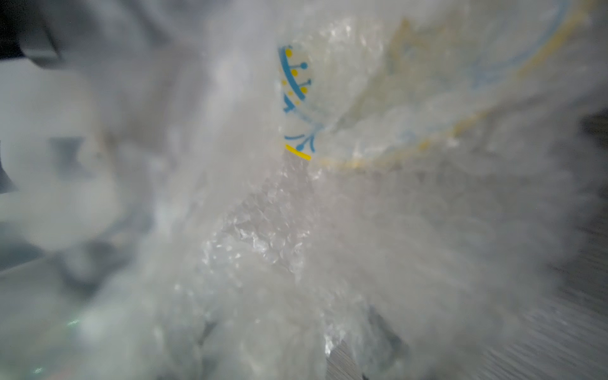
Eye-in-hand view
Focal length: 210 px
What's the straight distance from the spot at pixel (393,336) over to the spot at pixel (211,353)?
Options: 13.9 cm | 8.4 cm | 5.1 cm
=> 8.4 cm
what is distance of the spot at pixel (226,313) to the camera
Options: 17.7 cm | 11.3 cm
=> 11.3 cm
Looking at this photo, is the spot at pixel (388,351) or the spot at pixel (393,336) farther from where the picture was taken?
Options: the spot at pixel (393,336) | the spot at pixel (388,351)
=> the spot at pixel (393,336)
How far from the camera would you say the spot at pixel (397,351) is?
Options: 11.1 cm | 6.9 cm
=> 11.1 cm
Depth difference? the spot at pixel (360,359) vs. the spot at pixel (211,353).
Options: 13.5 cm | 28.2 cm | 3.1 cm | 6.5 cm
=> 3.1 cm
